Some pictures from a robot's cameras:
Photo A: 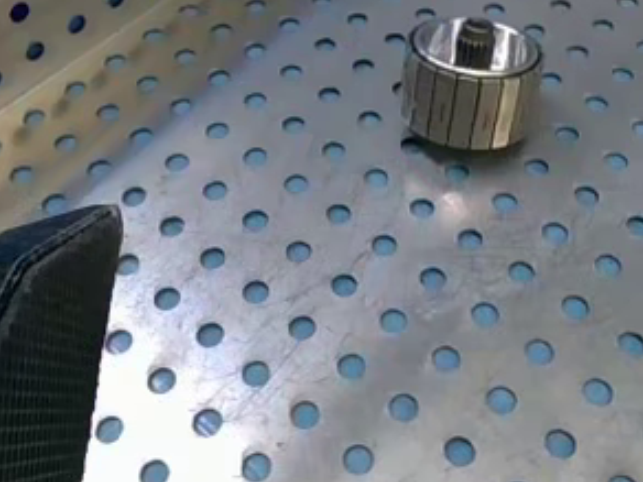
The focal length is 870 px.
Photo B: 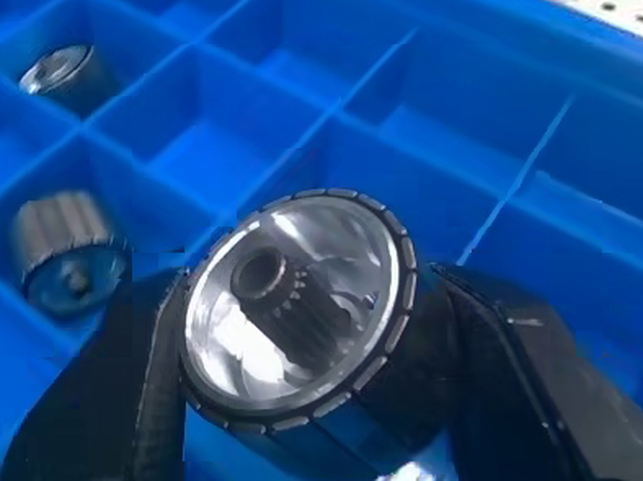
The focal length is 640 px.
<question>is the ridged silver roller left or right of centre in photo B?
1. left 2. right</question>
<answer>1</answer>
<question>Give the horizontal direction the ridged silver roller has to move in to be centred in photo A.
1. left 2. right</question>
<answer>1</answer>
